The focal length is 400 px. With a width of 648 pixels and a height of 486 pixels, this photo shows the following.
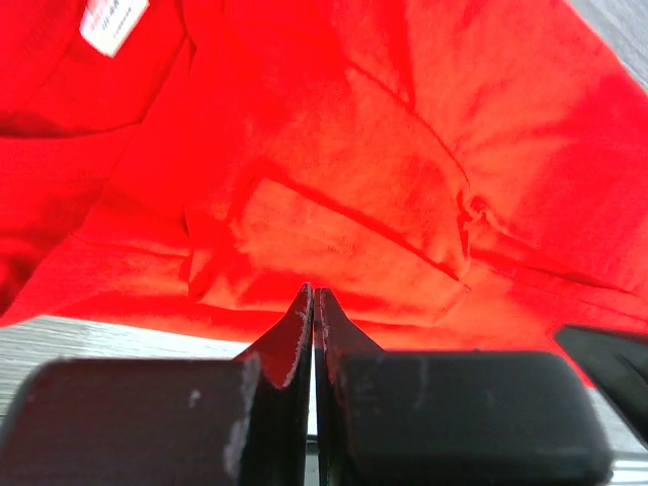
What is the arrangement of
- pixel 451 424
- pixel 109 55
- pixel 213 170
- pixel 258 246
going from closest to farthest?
pixel 451 424, pixel 109 55, pixel 213 170, pixel 258 246

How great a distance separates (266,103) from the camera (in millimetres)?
182

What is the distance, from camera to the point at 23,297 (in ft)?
0.545

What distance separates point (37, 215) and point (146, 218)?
43 mm

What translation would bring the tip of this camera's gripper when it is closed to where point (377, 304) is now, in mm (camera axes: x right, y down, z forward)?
(36, 19, 100)

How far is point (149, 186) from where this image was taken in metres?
0.178

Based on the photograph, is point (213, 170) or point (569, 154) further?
point (569, 154)

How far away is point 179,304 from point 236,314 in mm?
31

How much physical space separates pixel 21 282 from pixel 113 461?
18.7 centimetres

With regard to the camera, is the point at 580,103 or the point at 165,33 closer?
the point at 165,33

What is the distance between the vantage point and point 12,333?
194 millimetres

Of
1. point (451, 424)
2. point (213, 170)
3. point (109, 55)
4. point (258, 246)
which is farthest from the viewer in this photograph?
point (258, 246)

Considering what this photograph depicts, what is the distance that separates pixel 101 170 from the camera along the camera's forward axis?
6.67 inches

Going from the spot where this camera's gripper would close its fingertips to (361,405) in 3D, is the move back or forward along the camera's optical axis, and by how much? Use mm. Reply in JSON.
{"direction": "back", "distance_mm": 117}

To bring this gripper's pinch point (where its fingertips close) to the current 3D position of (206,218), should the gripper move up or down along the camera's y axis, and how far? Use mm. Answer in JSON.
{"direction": "up", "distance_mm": 31}

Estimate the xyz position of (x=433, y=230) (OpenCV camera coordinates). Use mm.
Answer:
(66, -9, 241)

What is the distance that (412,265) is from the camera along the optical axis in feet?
0.804

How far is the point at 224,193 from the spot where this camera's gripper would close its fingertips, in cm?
7.5

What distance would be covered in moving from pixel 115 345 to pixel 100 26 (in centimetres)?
15.6

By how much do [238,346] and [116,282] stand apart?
3.38 inches

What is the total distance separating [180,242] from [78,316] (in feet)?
0.216

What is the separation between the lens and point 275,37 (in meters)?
0.174

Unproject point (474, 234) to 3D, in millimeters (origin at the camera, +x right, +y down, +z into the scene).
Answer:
(101, -7, 268)

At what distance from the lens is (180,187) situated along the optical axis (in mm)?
184

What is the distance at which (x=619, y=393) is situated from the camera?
0.792ft

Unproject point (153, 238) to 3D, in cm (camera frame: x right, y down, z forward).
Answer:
(-7.9, -0.3, 18.3)

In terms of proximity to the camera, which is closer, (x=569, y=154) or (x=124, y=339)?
(x=124, y=339)
